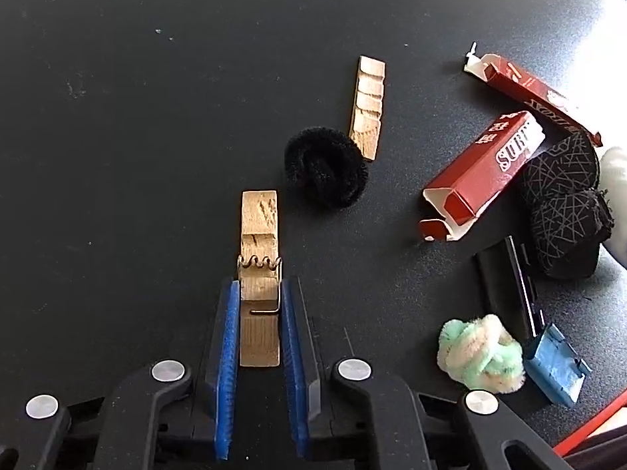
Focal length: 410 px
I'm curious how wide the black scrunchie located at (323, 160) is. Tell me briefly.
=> That'd be about 0.032 meters.
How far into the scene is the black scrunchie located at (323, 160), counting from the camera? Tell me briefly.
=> It's 0.142 meters away.
